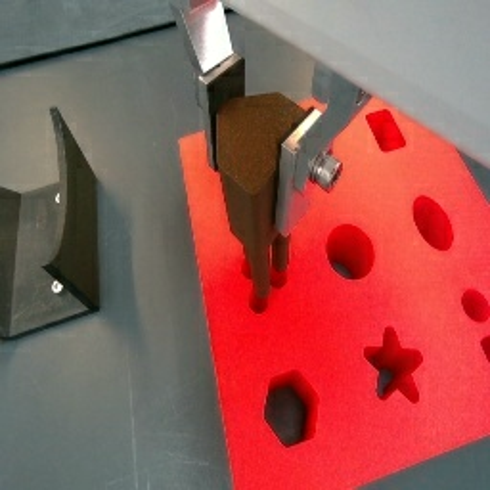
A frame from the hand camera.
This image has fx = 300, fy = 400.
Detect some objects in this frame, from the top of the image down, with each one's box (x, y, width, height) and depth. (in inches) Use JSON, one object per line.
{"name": "red shape sorter board", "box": [180, 100, 310, 390], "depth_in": 8.1}
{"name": "black plastic bracket", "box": [0, 109, 100, 230], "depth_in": 11.4}

